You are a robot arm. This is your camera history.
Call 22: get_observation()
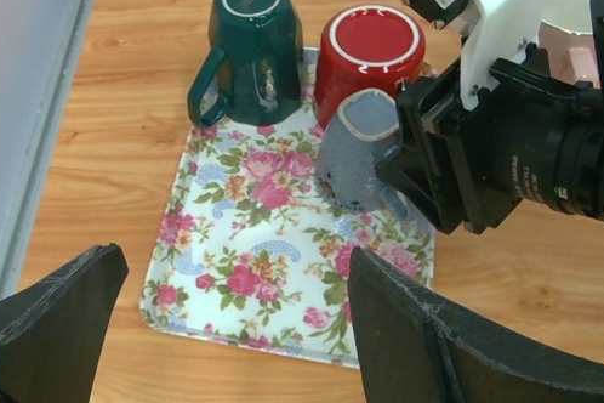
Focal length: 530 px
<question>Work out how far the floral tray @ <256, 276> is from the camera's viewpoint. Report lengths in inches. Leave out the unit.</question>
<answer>16.3</answer>
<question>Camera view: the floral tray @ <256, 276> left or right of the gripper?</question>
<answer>right</answer>
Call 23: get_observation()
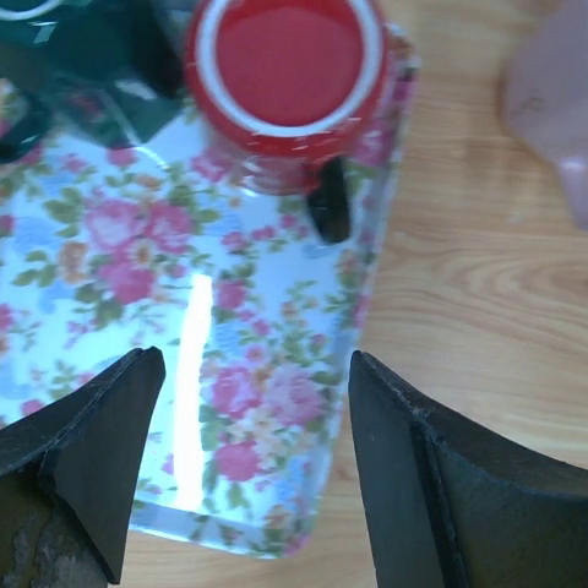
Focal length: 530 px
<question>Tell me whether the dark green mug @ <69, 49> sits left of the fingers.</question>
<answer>Yes.</answer>
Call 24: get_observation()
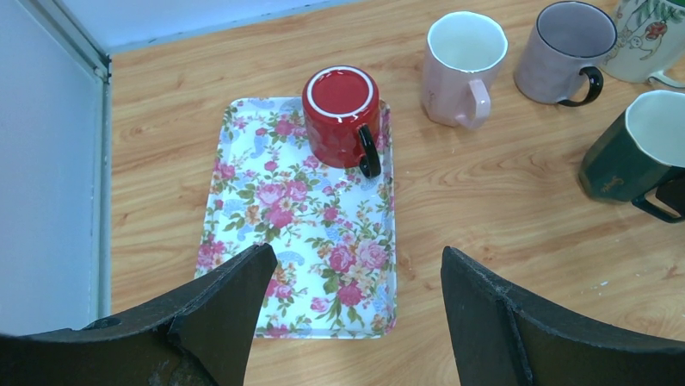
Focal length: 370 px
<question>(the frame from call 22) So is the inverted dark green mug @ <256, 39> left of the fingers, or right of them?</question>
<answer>right</answer>
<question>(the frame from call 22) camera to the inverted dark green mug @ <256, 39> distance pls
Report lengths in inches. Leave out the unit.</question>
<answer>16.1</answer>
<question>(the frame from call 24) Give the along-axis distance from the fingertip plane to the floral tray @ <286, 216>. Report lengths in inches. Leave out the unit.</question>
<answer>7.3</answer>
